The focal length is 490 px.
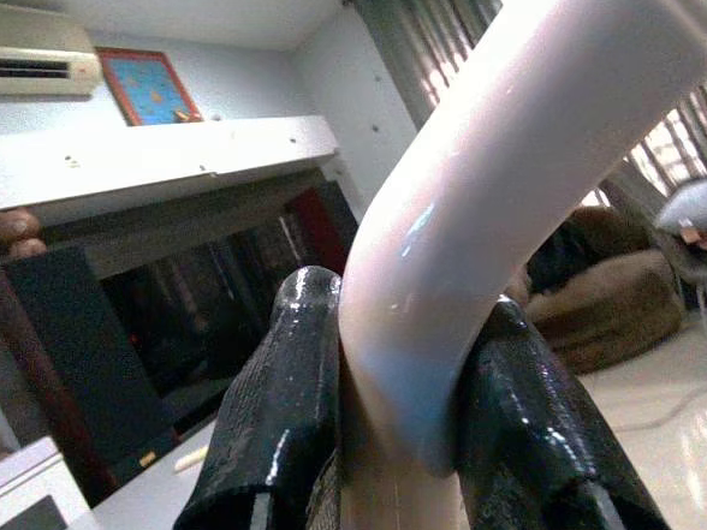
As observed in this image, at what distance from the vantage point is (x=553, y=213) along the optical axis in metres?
0.063

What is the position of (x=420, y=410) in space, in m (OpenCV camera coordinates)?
(0.009, 0.020, 0.068)

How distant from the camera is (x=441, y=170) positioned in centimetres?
6.3

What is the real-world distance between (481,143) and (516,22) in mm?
16

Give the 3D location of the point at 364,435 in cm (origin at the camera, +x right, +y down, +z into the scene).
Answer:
(0.2, 2.5, 7.2)

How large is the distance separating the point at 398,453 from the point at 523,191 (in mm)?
41

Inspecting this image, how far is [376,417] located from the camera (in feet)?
0.232

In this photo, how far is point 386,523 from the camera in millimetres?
76

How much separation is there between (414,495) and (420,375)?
0.021m

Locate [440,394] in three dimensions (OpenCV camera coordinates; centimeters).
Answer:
(1.2, 1.8, 6.7)

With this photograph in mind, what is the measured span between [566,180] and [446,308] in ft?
0.073

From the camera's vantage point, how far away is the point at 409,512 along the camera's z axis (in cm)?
7.5

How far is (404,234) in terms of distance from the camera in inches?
2.56

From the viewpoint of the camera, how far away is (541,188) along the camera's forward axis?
6.1cm

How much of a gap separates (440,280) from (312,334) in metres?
0.020

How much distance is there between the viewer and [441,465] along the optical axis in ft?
0.237

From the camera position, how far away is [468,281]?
64 mm
